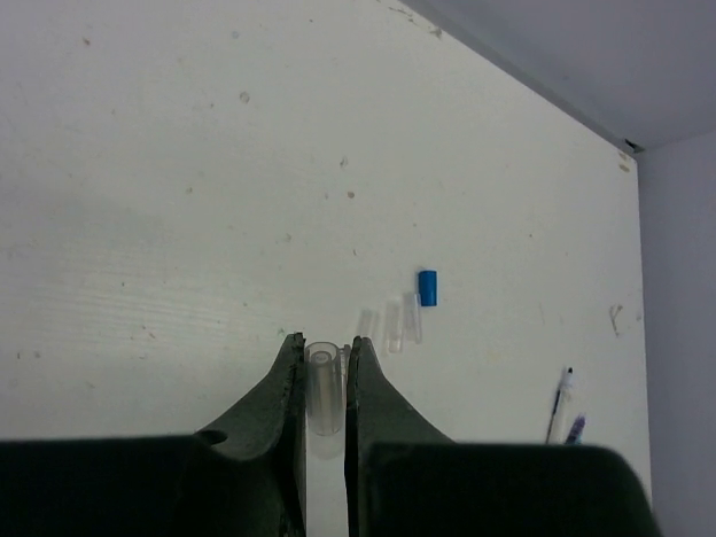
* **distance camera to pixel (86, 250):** 254 mm
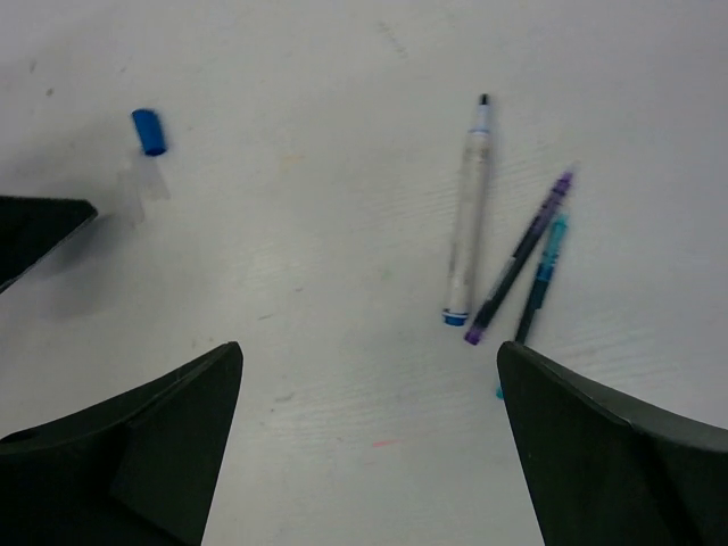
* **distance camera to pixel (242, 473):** 326 mm
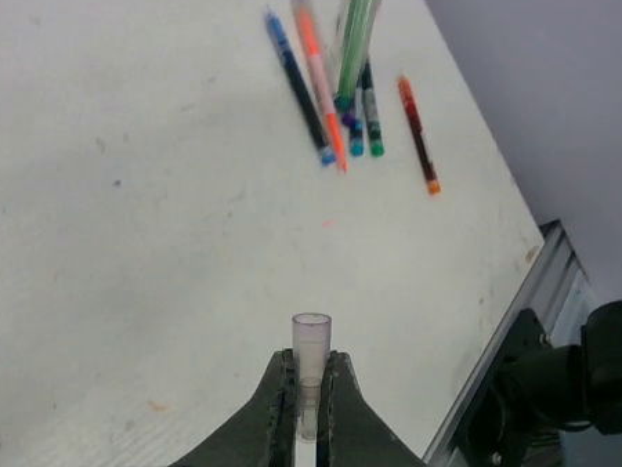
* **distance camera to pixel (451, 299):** 449 mm
